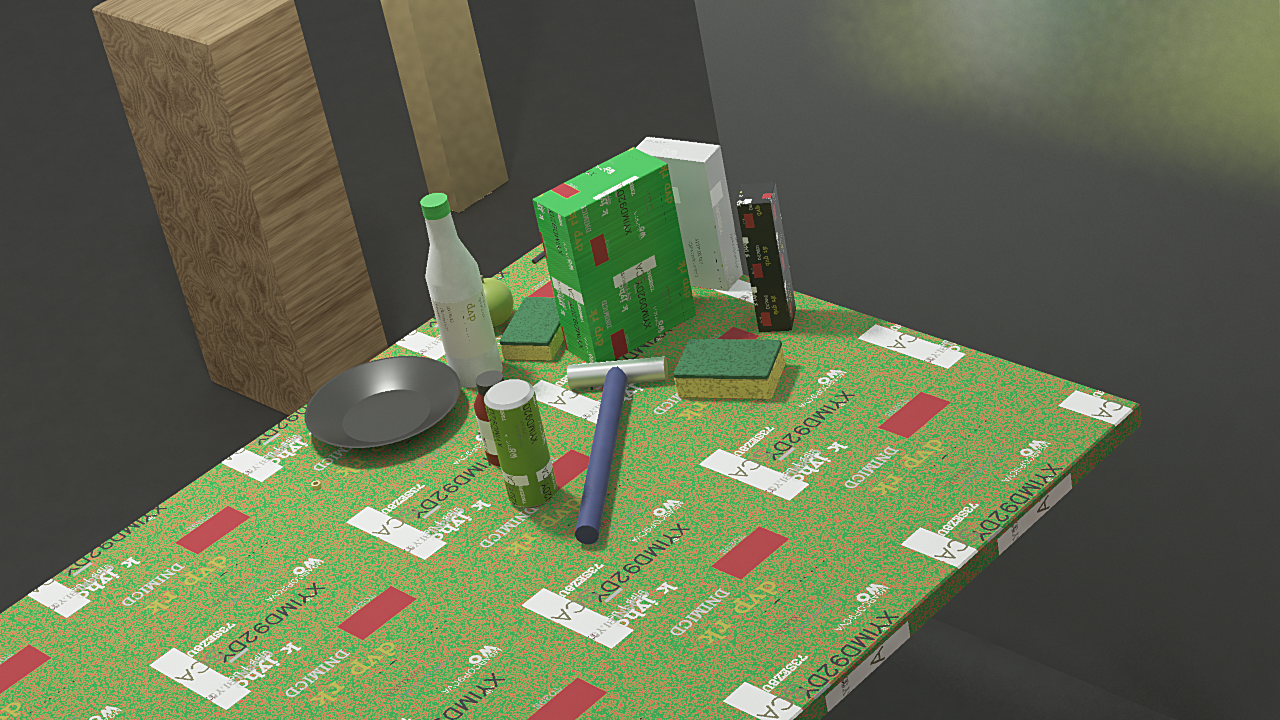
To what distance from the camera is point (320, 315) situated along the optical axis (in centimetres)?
412.0

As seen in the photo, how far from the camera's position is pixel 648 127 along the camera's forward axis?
4907mm

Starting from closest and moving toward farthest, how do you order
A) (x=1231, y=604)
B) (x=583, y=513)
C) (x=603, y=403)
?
(x=583, y=513), (x=603, y=403), (x=1231, y=604)

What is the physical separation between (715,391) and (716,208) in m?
0.248

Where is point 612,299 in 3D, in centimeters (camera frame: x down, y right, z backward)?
(-6.8, -3.1, -280.5)

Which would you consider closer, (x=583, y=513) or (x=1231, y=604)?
(x=583, y=513)

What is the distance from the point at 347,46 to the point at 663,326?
9.059ft

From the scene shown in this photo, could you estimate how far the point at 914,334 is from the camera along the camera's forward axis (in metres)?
2.779

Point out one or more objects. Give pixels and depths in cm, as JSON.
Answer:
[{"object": "bottle", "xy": [458, 297], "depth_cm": 277.9}, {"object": "box", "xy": [701, 210], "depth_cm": 287.1}]

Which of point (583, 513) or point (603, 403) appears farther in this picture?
point (603, 403)

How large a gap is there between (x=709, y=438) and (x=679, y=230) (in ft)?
0.906

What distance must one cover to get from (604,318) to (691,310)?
12.5cm

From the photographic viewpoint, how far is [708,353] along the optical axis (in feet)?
9.051

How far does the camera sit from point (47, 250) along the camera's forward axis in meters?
4.913

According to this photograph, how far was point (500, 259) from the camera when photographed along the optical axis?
4577 mm

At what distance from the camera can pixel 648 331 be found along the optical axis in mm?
2855

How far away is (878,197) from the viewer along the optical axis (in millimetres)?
3146

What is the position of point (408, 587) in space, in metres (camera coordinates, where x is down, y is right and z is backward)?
(0.232, -0.236, -2.552)
